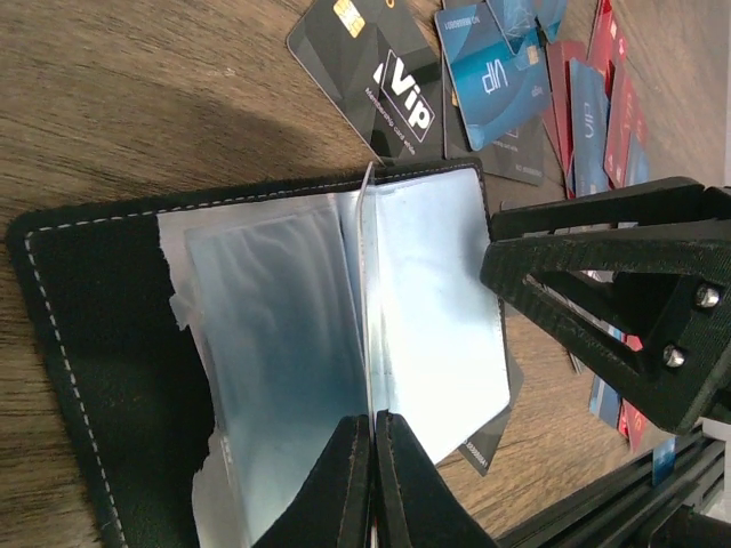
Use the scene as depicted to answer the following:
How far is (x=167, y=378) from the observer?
99mm

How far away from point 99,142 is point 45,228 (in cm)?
2.1

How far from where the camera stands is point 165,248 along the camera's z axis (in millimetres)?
99

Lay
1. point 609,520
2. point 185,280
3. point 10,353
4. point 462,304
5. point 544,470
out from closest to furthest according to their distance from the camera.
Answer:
point 10,353
point 185,280
point 462,304
point 544,470
point 609,520

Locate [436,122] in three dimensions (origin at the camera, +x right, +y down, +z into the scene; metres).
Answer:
(0.025, -0.059, 0.169)

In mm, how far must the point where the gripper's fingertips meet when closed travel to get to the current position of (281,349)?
36

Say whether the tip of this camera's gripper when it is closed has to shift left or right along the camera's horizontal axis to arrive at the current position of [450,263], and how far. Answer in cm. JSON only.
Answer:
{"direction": "right", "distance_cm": 2.8}

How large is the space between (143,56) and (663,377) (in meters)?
0.167

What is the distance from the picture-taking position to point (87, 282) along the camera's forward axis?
88 mm

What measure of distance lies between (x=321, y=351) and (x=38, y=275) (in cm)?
6.8

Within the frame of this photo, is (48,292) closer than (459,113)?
Yes

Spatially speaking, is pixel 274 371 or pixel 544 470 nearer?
pixel 274 371

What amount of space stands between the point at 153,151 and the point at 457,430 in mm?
131

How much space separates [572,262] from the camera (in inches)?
5.56

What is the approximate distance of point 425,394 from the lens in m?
0.150

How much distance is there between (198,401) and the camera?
0.104m

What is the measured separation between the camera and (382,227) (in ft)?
0.450

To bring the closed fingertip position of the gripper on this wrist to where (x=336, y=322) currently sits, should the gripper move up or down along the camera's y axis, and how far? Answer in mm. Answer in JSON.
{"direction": "up", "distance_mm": 22}

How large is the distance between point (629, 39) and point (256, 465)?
0.383 m

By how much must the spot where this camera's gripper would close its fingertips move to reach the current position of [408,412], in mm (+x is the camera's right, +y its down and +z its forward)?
(12, 9, 50)

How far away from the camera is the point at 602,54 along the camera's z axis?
0.946ft

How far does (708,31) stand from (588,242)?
585 millimetres

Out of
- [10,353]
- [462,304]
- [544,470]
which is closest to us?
[10,353]

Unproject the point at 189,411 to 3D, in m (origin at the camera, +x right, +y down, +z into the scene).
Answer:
(-0.042, 0.031, 0.103)

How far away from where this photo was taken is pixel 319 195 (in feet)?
0.410

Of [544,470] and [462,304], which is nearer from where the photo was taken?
[462,304]

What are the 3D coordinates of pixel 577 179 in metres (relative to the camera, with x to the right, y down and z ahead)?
(0.119, -0.056, 0.255)
